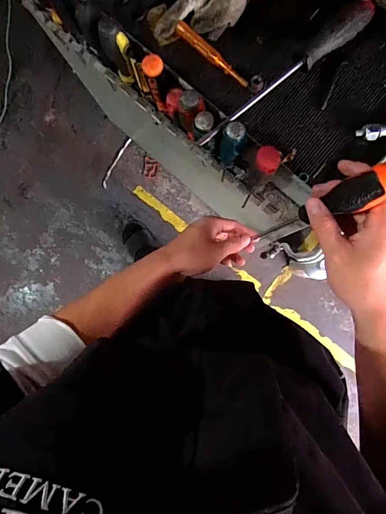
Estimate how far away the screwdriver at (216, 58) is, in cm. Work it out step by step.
Opposite edges: (177, 24), (248, 86)
Physical size across the view ≈ 11.5 cm
Apparent size = √((248 - 177)² + (86 - 24)²) = 94 px
Focal length ≈ 340 px
Distance = focal length × physical size / apparent size = 340 × 11.5 / 94 = 41.6 cm
